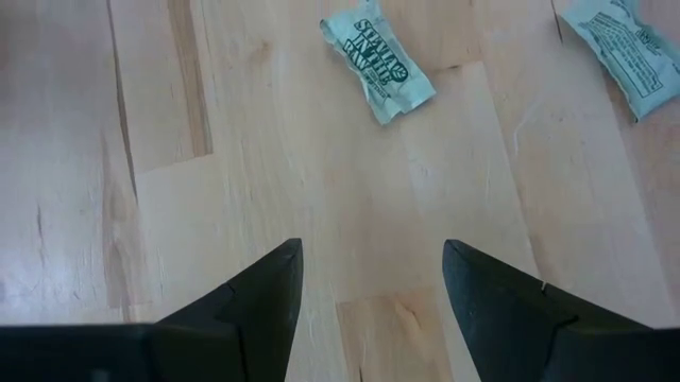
**Question:** How much greater is the camera distance to point (28, 210) than to point (383, 297)? Measure in inches. Answer in a sentence.
**Answer:** Compared with point (383, 297), point (28, 210) is farther from the lens by 1.1 in.

**Question:** quick q: point (204, 126) farther from cam than point (571, 260)? Reply YES or NO.
**Answer:** YES

**Question:** Do you think point (564, 223) or point (254, 80) is closer to the camera? Answer in a sentence.
**Answer:** Of point (564, 223) and point (254, 80), the lower depth value goes to point (564, 223).

**Question:** What's the depth to point (176, 29)? Measure in inches. Answer in a sentence.
**Answer:** From the viewpoint of this photo, point (176, 29) is 6.8 in away.

**Question:** Between point (254, 80) and point (176, 29), what's the distance? Measure in inches. Answer in a sentence.
**Answer:** Point (254, 80) and point (176, 29) are 2.0 in apart.

**Question:** Point (571, 260) from point (204, 126), distance? Measure in inches. Answer in a sentence.
**Answer:** A straight line from point (571, 260) to point (204, 126) would be 6.9 in long.

**Question:** How far from point (28, 210) is point (383, 297)? Measure in inches. Answer in a sentence.
**Answer:** Measured in 3D, the distance from point (383, 297) to point (28, 210) is 7.3 in.

